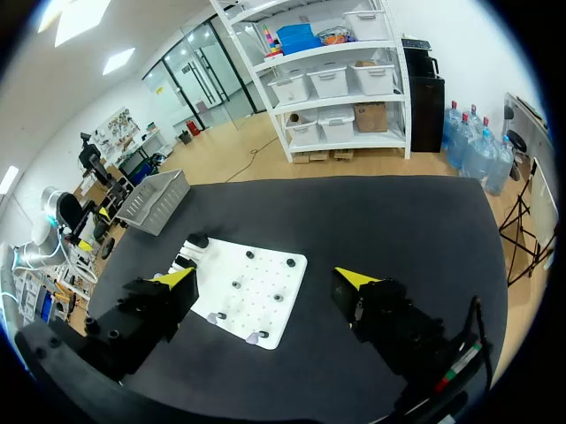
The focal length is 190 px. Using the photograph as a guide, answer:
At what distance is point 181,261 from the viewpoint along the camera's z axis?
35.0 cm

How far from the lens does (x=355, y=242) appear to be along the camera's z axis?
10.77 inches

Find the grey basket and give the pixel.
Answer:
(155, 200)

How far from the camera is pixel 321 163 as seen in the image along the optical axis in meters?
1.657

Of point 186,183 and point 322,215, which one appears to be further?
point 186,183

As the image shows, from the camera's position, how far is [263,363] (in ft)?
0.640

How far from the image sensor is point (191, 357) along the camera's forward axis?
0.225 meters

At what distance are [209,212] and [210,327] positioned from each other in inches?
11.62

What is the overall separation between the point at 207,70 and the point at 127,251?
10.053 ft

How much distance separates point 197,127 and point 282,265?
4.686 meters

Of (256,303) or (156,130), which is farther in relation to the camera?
(156,130)

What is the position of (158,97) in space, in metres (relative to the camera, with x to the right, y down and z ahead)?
(-2.899, -2.792, 3.550)

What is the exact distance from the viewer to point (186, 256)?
387 millimetres

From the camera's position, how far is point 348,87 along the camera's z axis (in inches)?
47.42

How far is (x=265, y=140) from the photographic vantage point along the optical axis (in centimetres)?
237.8

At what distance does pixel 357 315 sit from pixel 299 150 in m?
1.749

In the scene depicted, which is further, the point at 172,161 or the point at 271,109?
the point at 172,161

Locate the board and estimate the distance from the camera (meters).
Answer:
[261,309], 0.252 meters

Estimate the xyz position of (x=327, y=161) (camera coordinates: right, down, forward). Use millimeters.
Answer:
(517, -417, 1648)
